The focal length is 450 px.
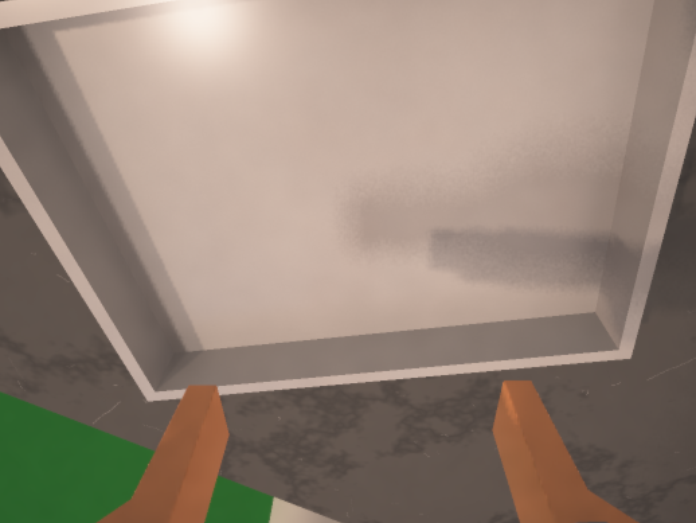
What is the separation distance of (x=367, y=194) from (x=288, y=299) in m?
0.07

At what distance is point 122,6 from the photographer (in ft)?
0.43

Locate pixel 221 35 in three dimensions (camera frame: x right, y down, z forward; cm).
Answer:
(-4.4, -7.8, 15.9)

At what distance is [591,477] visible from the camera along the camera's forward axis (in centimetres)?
30.6

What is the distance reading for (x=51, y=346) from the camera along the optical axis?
0.828ft

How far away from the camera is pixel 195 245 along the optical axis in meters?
0.21

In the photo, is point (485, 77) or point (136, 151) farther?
point (136, 151)

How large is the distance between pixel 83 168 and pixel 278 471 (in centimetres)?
22.8

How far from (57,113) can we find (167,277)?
8.0cm

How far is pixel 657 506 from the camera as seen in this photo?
1.061 ft

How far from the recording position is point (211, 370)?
23.2 cm

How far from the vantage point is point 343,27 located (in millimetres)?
155

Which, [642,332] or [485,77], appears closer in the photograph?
[485,77]

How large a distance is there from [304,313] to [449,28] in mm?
141

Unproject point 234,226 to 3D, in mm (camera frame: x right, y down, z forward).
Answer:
(-50, -15, 202)

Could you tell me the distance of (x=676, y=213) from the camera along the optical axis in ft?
0.63
